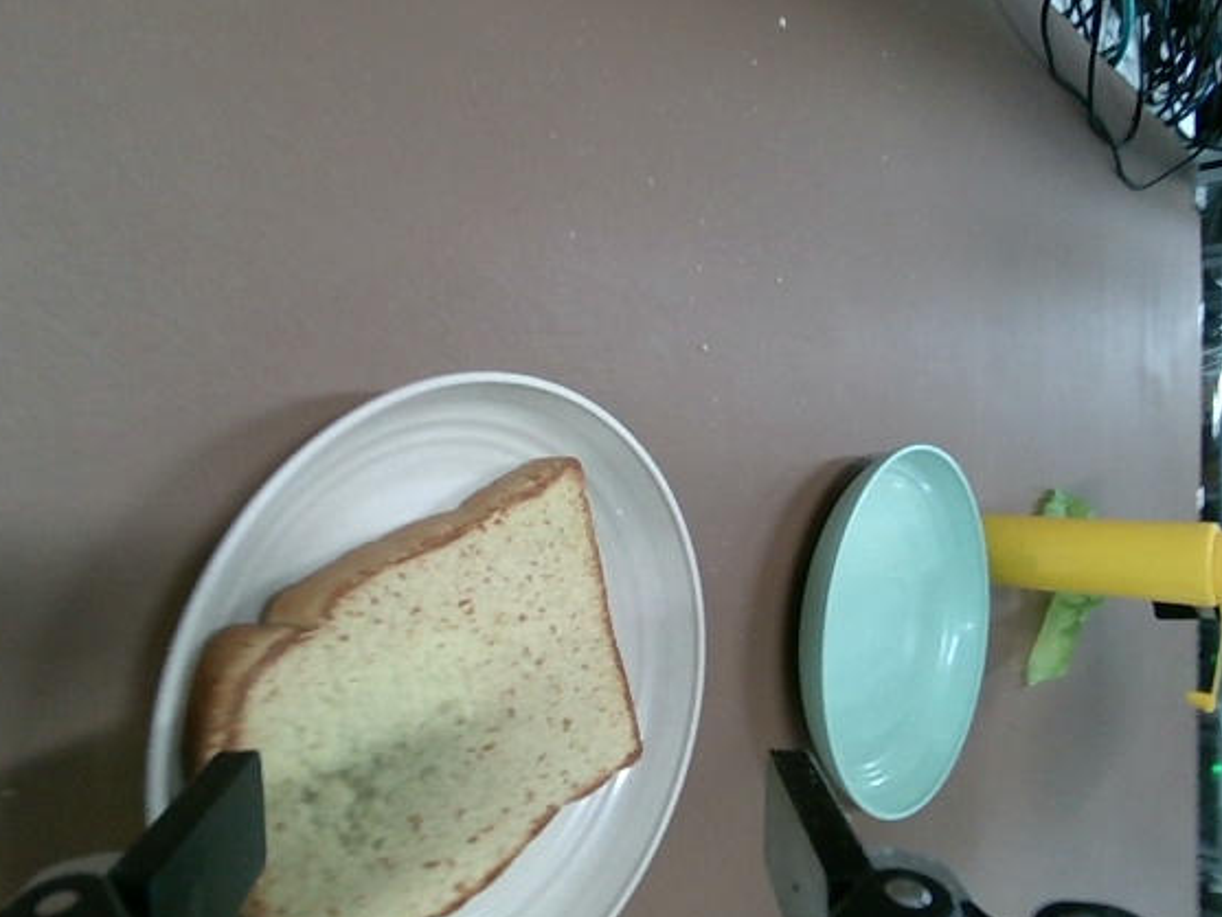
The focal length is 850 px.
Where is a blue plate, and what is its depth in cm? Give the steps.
Location: (894, 635)
Endpoints: (894, 453), (894, 819)
Size in the image = 819 − 453 = 366 px
Real size ≈ 19.6 cm
Distance from the camera = focal length × real size ÷ size in the image = 850 × 19.6 ÷ 366 = 45.5 cm
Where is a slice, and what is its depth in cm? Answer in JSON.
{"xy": [428, 694], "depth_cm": 24.9}
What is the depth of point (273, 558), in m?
0.22
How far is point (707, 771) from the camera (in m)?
0.37
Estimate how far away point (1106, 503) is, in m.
0.81
